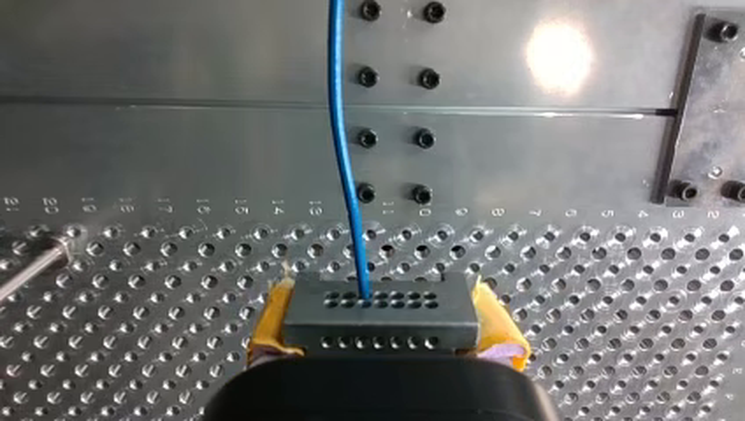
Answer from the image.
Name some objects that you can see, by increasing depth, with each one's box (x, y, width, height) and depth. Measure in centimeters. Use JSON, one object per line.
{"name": "black bolt", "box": [712, 23, 26, 19], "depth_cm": 25.2}
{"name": "gray metal plate", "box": [0, 0, 740, 109], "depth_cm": 26.1}
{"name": "black bolt", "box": [357, 67, 23, 21], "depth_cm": 26.2}
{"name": "black bolt", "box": [418, 68, 23, 21], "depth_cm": 26.3}
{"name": "black bolt", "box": [357, 128, 21, 21], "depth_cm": 27.3}
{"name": "black bolt", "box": [415, 128, 21, 21], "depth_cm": 27.4}
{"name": "gray metal plate", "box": [669, 11, 76, 196], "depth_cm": 27.7}
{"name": "gray metal plate", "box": [0, 105, 669, 116], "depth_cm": 27.7}
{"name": "black bolt", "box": [671, 181, 28, 21], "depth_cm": 27.9}
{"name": "silver metal rod", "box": [0, 242, 67, 60], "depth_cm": 28.1}
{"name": "black bolt", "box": [357, 182, 19, 21], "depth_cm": 28.3}
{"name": "black bolt", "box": [411, 184, 21, 21], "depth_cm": 28.3}
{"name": "gray metal plate", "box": [0, 212, 745, 207], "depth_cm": 31.8}

